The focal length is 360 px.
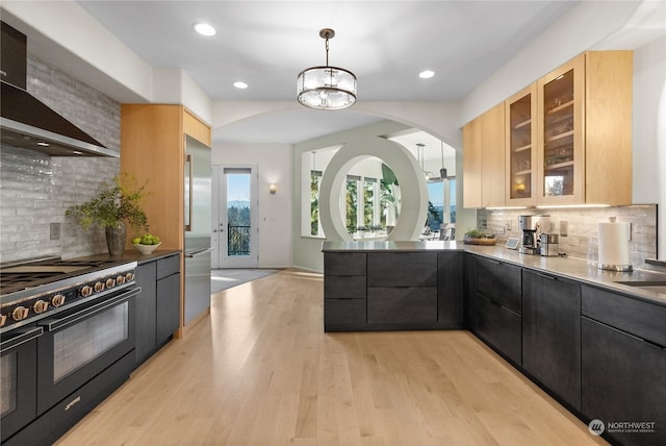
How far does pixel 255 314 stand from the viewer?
178 inches

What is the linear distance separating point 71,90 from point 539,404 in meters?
4.32

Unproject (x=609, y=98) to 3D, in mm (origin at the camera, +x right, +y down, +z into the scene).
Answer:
(1938, -872, 2506)

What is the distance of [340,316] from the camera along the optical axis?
3.78m

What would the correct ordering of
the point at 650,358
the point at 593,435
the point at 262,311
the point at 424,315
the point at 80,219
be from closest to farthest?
the point at 650,358 < the point at 593,435 < the point at 80,219 < the point at 424,315 < the point at 262,311

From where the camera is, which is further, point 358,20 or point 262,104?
point 262,104

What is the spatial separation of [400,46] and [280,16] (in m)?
1.14

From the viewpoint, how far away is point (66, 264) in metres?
2.56

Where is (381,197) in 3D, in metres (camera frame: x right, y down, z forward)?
(1.47, -0.78, 10.87)

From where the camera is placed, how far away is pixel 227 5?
263 cm

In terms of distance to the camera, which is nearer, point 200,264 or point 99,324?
point 99,324

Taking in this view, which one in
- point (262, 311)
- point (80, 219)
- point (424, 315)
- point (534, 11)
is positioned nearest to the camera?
point (534, 11)

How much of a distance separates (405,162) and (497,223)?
2069 mm

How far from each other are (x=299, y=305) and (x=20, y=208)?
10.6ft

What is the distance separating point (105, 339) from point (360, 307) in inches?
90.1

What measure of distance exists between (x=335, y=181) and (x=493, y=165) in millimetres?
3841

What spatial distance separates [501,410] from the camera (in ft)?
7.41

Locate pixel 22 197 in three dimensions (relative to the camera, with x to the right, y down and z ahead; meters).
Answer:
(-2.21, -0.18, 2.54)

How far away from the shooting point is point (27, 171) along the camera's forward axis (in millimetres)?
2588

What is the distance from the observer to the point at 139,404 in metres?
2.35

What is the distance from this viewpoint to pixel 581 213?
9.88ft

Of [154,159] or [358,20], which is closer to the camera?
[358,20]

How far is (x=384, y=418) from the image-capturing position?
7.11 ft
